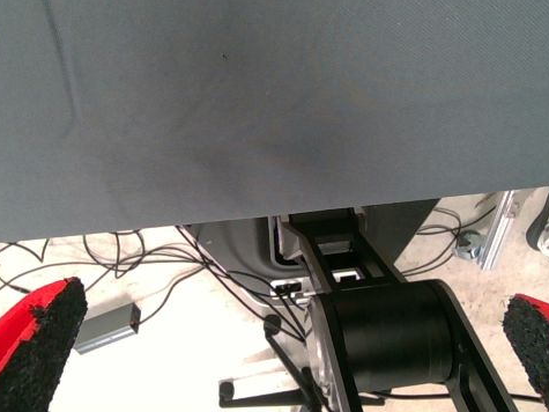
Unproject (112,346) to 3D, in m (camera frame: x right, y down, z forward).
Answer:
(-0.528, 0.458, 1.447)

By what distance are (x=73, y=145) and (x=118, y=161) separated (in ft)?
0.070

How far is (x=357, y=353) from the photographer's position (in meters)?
0.508

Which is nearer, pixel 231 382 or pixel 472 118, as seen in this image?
pixel 472 118

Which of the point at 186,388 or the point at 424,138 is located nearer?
the point at 424,138

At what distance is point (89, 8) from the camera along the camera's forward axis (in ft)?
0.570

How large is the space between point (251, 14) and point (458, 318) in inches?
17.28

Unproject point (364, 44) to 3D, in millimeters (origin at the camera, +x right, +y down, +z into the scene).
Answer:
(40, -71, 199)

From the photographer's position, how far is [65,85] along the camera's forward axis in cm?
18.8

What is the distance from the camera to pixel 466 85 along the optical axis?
216 mm

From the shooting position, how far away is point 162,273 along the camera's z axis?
130.7cm

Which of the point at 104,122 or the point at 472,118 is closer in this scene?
the point at 104,122

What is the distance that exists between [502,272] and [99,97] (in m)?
1.495

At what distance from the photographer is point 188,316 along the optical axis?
1409 millimetres

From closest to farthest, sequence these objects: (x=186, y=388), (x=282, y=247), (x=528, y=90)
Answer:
(x=528, y=90)
(x=282, y=247)
(x=186, y=388)

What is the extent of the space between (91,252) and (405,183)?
3.713 feet

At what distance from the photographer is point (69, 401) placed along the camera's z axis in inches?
62.03

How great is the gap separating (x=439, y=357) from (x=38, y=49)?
0.499 metres

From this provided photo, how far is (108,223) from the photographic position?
0.750 ft

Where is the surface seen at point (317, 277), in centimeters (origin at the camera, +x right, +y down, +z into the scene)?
(6.2, 10.5, 67.0)

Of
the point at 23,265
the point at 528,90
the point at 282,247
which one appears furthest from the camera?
the point at 23,265

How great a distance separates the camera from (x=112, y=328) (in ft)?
4.397

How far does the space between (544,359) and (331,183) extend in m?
0.156
